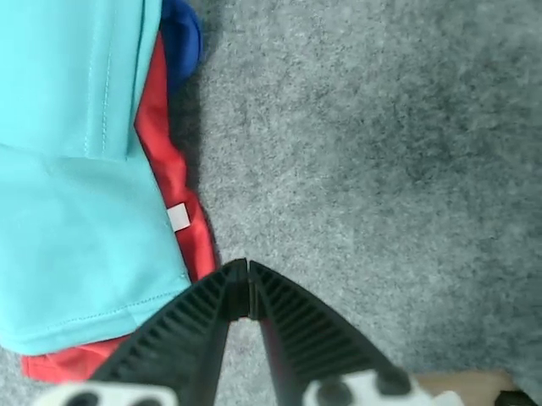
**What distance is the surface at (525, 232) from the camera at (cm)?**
18.5 centimetres

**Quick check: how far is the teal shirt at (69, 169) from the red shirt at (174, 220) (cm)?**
5.6 centimetres

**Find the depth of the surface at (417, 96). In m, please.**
0.191 metres

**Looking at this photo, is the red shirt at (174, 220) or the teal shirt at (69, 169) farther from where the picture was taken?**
the red shirt

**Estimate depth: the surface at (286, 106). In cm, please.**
20.6 centimetres

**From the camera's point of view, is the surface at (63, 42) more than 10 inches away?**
no

